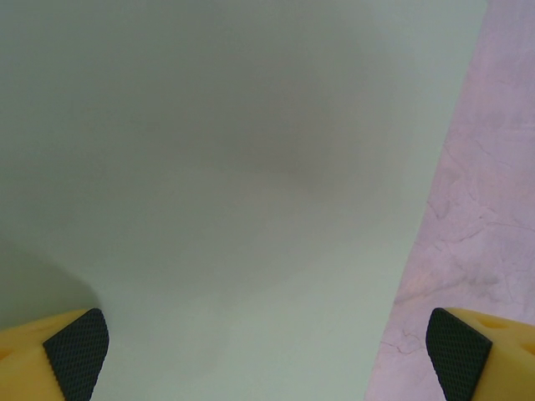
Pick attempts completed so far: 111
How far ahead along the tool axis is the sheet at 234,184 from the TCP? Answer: 0.028 meters
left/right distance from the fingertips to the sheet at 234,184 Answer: 0.010 meters left
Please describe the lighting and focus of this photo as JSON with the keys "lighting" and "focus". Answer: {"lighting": "dim and uneven", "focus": "soft"}
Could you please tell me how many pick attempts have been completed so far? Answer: So far, 111 pick attempts have been completed.
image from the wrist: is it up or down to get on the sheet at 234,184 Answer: up
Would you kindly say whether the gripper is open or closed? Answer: It is open.
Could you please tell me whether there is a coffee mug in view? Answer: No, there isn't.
